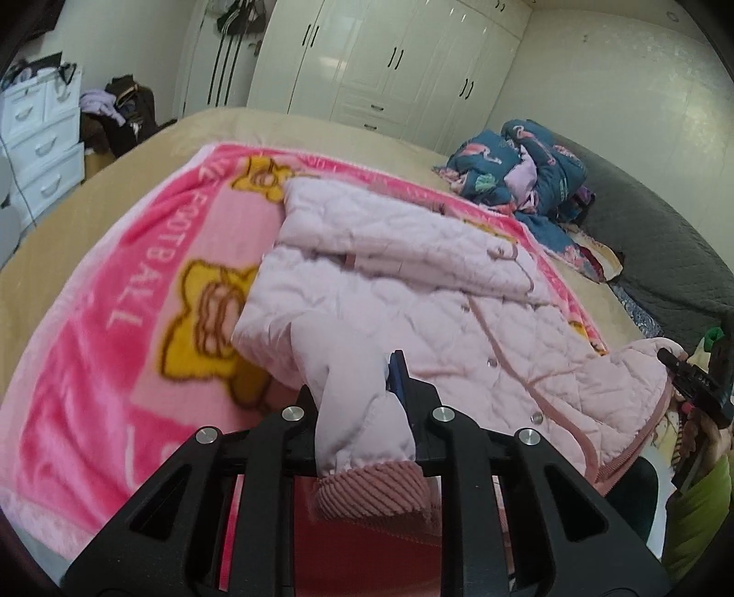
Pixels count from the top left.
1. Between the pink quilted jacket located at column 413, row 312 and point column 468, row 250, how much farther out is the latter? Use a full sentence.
Depth-wise, point column 468, row 250 exceeds the pink quilted jacket located at column 413, row 312 by 98 millimeters.
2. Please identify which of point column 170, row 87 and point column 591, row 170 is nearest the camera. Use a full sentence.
In the comparison between point column 170, row 87 and point column 591, row 170, the closer to the camera is point column 591, row 170.
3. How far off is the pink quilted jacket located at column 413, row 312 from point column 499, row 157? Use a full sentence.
Measured in 3D, the distance from point column 499, row 157 to the pink quilted jacket located at column 413, row 312 is 1095 millimeters.
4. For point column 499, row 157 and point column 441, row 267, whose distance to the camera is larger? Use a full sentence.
Depth comparison of point column 499, row 157 and point column 441, row 267: the farther is point column 499, row 157.
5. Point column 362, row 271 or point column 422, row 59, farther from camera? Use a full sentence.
Of point column 362, row 271 and point column 422, row 59, the camera is farther from point column 422, row 59.
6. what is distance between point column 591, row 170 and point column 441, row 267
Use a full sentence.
The distance separating point column 591, row 170 and point column 441, row 267 is roughly 1792 millimeters.
